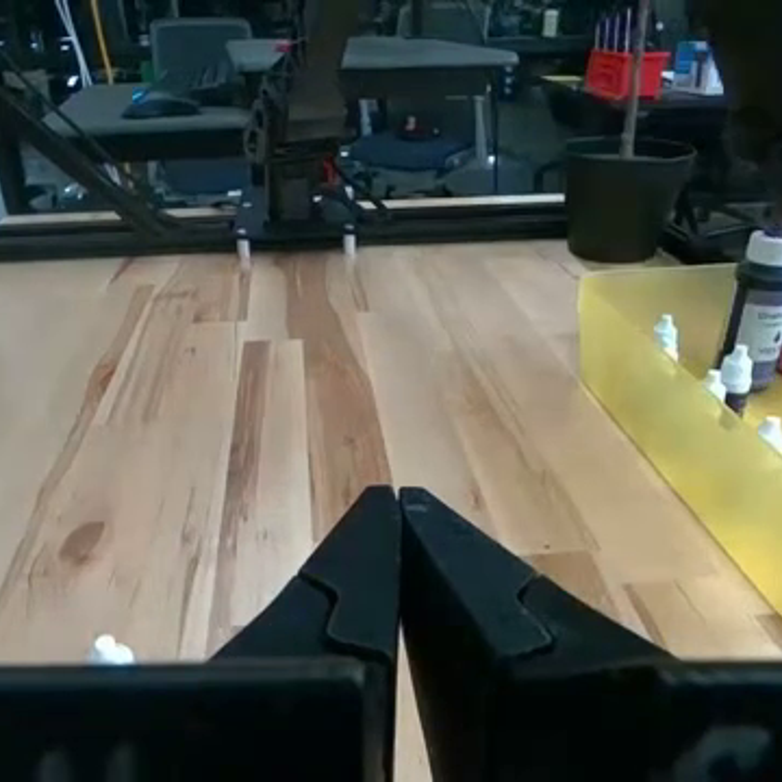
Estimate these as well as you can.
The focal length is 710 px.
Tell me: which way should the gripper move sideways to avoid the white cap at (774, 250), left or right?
left
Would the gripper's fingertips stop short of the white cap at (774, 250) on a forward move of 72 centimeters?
no
